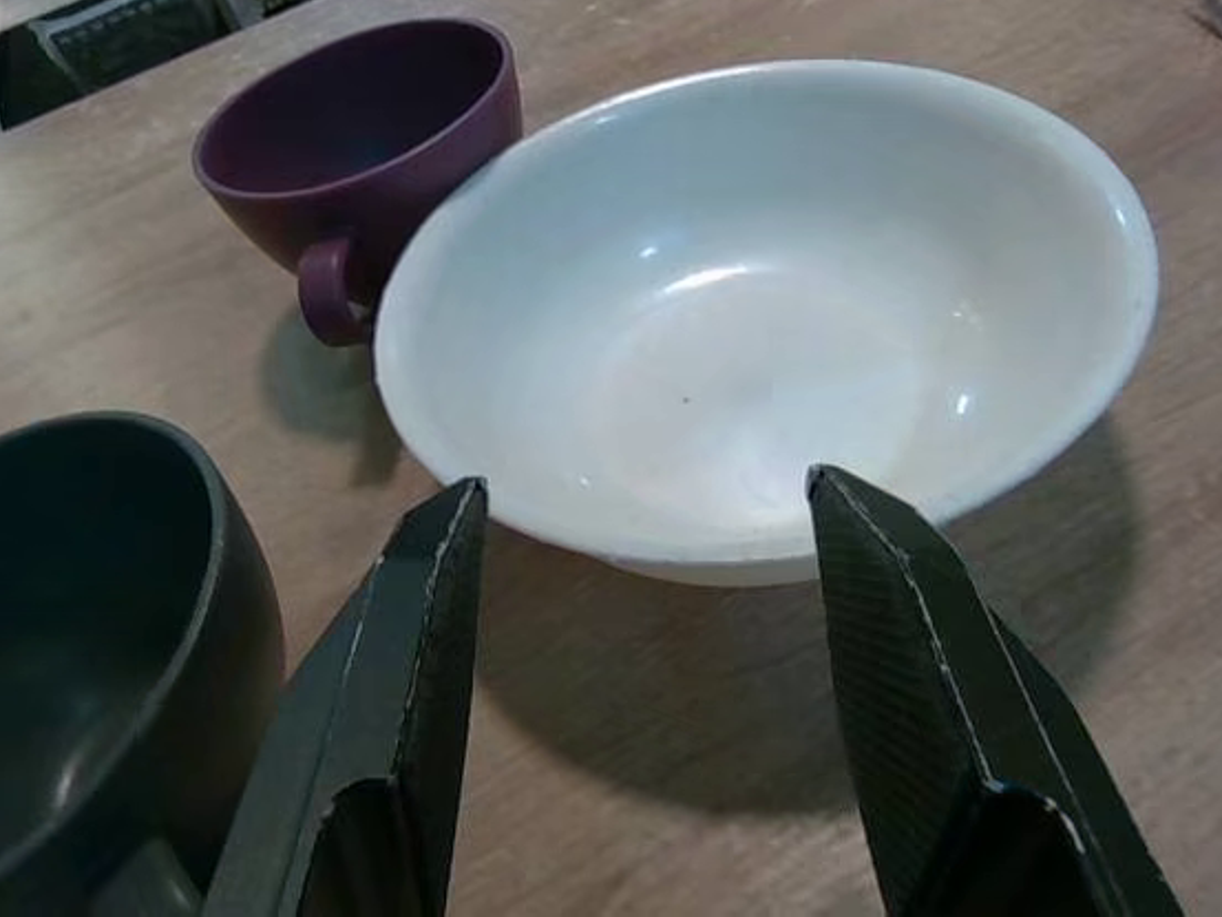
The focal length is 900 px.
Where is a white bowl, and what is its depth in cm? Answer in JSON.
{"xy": [734, 277], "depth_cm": 24.3}
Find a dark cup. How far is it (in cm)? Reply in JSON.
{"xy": [98, 683], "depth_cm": 20.3}
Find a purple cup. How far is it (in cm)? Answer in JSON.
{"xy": [332, 155], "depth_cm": 30.0}
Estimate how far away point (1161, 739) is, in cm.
14.8
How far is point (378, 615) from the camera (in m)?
0.077
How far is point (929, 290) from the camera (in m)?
0.215
